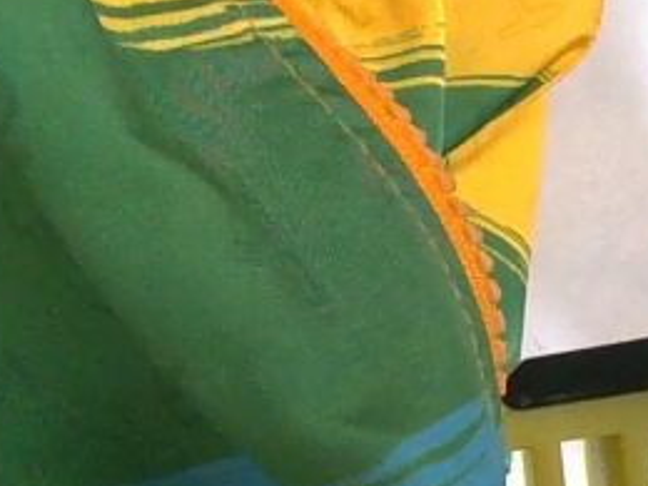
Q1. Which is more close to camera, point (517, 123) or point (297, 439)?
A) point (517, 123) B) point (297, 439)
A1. B

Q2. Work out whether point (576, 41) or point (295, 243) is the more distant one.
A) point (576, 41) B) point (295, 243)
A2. A

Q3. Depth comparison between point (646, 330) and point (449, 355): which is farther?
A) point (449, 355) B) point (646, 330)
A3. B

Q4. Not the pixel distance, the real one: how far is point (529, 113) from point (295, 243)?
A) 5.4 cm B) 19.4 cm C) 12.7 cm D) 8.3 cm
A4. B

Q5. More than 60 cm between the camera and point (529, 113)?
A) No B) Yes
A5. A

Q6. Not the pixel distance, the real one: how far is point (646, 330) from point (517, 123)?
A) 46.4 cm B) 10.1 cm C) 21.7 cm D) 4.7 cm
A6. B

